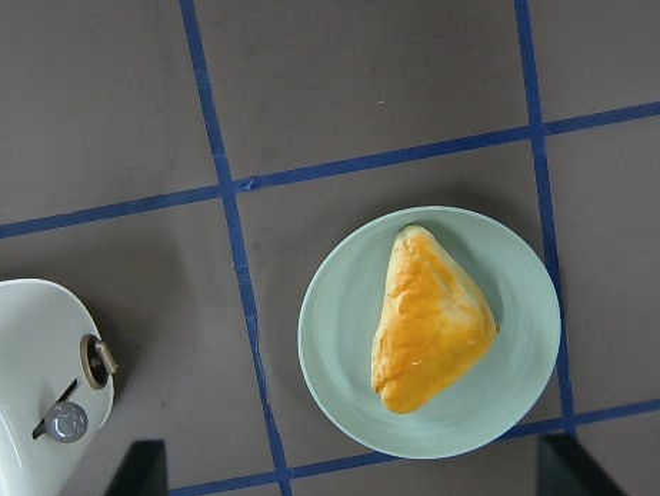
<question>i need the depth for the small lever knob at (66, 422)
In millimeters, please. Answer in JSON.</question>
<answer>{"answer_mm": 379}</answer>
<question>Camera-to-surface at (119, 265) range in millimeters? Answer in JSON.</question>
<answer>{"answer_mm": 506}</answer>
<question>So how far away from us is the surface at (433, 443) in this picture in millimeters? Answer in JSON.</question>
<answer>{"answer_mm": 544}</answer>
